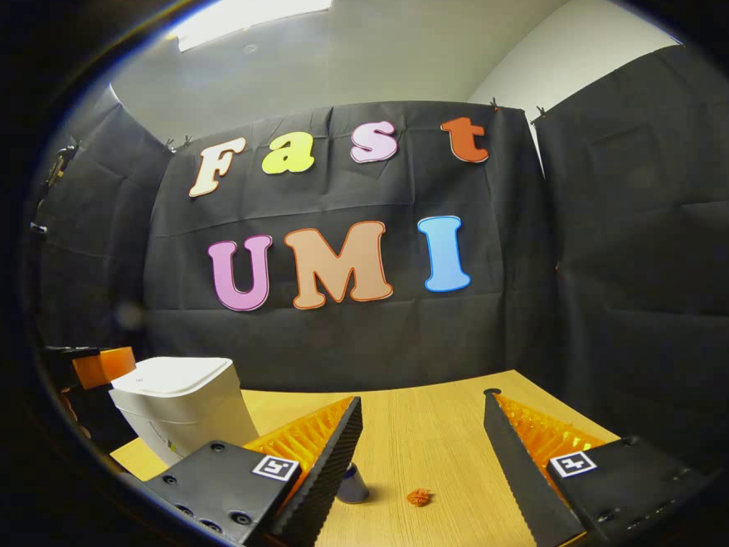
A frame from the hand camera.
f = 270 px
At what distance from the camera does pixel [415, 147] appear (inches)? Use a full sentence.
The camera sees pixel [415, 147] at a depth of 44.5 in.
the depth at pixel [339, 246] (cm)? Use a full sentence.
From the lens, pixel [339, 246] is about 112.3 cm away.
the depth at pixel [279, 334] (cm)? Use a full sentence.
Relative to the camera, pixel [279, 334] sits at a depth of 110.6 cm.
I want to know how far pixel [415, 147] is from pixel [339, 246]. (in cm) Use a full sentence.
The straight-line distance between pixel [415, 147] and pixel [339, 246] is 61.6 cm.
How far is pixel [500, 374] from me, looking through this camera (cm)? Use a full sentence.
The depth of pixel [500, 374] is 99.4 cm.
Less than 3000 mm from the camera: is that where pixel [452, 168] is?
yep
